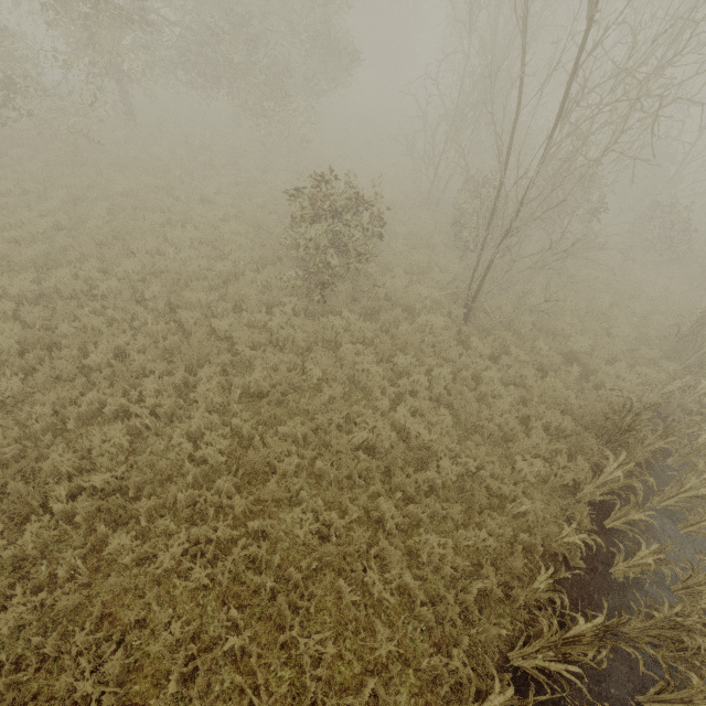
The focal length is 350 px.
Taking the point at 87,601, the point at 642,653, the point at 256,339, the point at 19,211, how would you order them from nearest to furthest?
the point at 87,601 → the point at 642,653 → the point at 256,339 → the point at 19,211

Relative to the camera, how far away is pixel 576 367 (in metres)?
9.21

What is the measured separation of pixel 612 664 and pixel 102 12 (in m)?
18.3

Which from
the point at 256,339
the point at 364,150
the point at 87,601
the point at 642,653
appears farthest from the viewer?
the point at 364,150

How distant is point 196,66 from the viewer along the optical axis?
13.8m

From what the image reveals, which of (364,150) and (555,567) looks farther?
(364,150)

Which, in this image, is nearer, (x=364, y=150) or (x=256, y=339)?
(x=256, y=339)

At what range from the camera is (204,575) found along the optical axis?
4.51m

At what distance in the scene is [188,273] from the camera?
948cm

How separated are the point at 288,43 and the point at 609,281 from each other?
16.7 m

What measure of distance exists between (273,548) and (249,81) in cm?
1736

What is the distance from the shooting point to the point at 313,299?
9.32m

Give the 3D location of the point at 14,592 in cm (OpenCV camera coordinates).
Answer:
(-401, 285, 419)

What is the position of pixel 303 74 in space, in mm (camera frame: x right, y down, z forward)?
(-2438, -13833, 17531)

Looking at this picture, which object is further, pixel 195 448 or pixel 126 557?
pixel 195 448

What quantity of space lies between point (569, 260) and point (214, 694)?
54.3 feet

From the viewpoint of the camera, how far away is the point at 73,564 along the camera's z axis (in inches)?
176

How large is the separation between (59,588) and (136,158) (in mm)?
15889

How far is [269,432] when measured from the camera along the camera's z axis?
6.68m

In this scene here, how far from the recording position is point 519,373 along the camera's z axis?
8898 mm

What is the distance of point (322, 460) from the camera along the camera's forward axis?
21.2ft

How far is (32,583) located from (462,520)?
615 cm

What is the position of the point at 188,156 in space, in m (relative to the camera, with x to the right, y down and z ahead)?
(-7.26, -8.66, 15.53)
